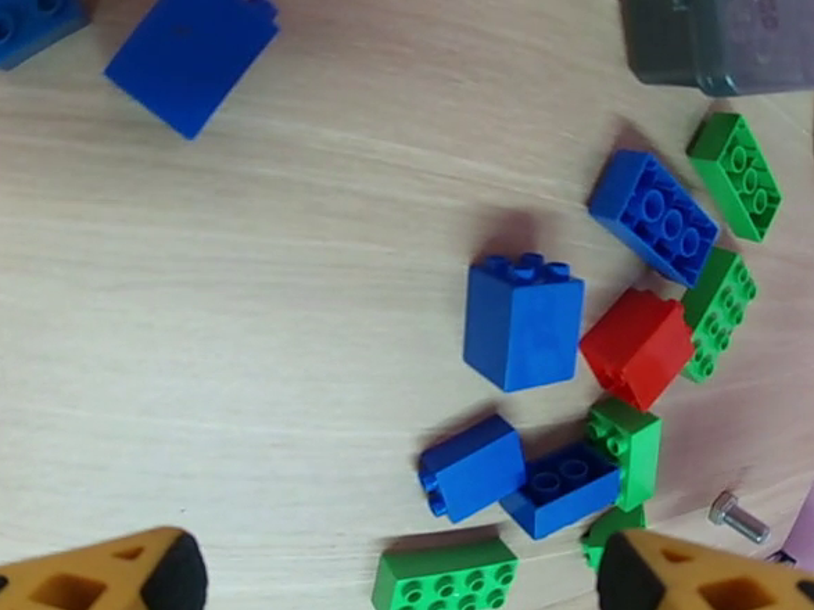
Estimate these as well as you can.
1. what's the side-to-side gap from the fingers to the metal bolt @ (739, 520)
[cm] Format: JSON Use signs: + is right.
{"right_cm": 23.9}
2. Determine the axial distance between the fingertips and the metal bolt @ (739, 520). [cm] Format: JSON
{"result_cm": 15.2}
